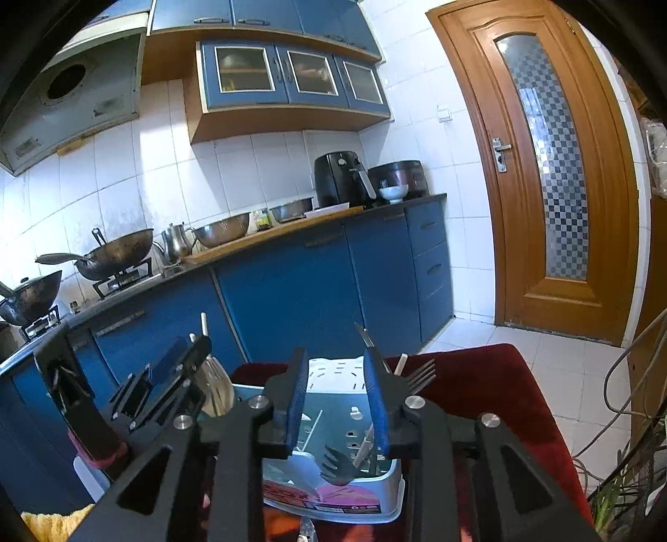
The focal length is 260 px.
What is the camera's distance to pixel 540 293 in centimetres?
104.7

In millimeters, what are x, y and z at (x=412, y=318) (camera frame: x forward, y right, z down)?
(1226, 389, 144)

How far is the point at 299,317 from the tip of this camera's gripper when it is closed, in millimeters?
685

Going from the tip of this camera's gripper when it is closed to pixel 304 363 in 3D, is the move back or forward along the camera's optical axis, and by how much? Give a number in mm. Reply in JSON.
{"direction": "back", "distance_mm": 18}

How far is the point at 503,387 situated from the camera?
291mm

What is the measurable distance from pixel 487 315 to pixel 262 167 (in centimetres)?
153.4

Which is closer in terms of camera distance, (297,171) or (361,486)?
(361,486)

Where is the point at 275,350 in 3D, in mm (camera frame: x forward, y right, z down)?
(761, -181, 188)

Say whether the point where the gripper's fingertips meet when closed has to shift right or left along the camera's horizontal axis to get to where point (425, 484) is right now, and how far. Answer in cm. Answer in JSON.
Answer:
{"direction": "right", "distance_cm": 2.0}

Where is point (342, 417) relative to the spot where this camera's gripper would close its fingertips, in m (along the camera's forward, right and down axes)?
(0.072, 0.006, 0.074)

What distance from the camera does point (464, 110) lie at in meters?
0.97

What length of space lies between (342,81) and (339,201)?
0.70 meters

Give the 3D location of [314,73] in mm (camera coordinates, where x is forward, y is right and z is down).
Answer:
(921, -100, -1061)

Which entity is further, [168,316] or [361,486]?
[168,316]

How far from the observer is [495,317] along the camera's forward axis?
131.0 cm

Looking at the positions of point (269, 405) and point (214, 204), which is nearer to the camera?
point (269, 405)

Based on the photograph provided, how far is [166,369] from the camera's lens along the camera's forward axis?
193 millimetres

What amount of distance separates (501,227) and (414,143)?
0.70 metres

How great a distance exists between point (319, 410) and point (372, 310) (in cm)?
83.4

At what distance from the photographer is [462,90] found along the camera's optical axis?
906mm

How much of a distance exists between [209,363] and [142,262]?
72.8 cm

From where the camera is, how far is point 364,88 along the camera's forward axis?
3.716ft

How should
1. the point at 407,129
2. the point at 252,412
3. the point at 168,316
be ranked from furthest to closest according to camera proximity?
the point at 407,129 → the point at 168,316 → the point at 252,412

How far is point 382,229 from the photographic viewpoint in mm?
1010

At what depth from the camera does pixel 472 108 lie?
92.9cm

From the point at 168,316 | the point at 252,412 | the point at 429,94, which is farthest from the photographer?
the point at 429,94

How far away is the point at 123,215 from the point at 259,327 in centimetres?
79.8
